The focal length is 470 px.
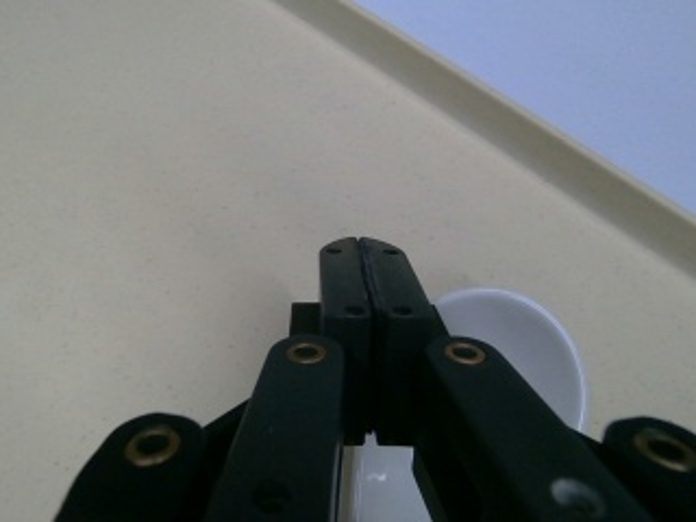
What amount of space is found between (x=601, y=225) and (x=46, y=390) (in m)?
0.159

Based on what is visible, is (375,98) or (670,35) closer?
(375,98)

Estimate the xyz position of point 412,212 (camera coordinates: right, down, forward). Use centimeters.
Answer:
(1.9, -1.5, 14.3)

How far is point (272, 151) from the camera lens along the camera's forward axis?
148 mm

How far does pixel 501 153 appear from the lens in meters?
0.154

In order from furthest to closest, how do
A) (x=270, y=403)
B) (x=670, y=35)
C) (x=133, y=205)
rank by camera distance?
(x=670, y=35) > (x=133, y=205) > (x=270, y=403)

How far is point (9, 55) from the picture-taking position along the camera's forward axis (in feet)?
0.515

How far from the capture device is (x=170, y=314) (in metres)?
0.122

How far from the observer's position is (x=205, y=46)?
166 millimetres

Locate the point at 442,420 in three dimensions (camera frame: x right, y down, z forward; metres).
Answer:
(0.013, 0.023, 0.067)

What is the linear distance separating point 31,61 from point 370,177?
4.93 inches

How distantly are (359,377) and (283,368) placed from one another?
17 millimetres

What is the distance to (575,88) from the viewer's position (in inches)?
6.89

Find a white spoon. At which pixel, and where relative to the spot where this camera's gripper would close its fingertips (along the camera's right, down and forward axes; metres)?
(518, 351), offset (0.037, 0.014, -0.003)

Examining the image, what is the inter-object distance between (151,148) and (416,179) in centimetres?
8.4

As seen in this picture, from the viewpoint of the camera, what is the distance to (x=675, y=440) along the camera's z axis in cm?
6.0

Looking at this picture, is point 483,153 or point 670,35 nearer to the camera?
point 483,153

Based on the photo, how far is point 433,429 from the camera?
0.236 feet
